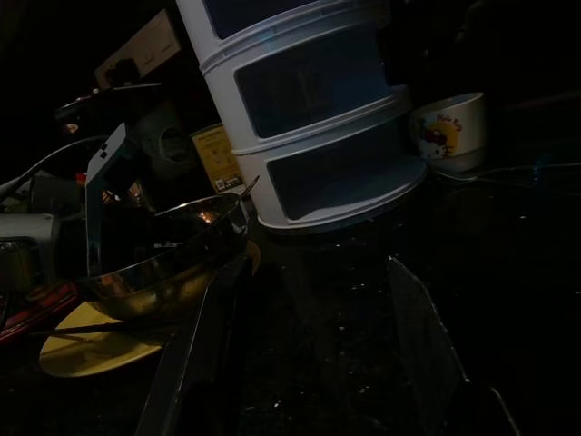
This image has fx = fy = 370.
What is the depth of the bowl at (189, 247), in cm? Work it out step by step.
Real size ≈ 13.7 cm
Endpoints: (111, 315), (242, 203)
Size in the image = sqrt((242 - 111)^2 + (315 - 203)^2) = 172 px
Depth = focal length * real size / size in the image = 370 * 13.7 / 172 = 29.5 cm
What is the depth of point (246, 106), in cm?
39.1
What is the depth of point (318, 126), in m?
0.374
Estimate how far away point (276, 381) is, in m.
0.219
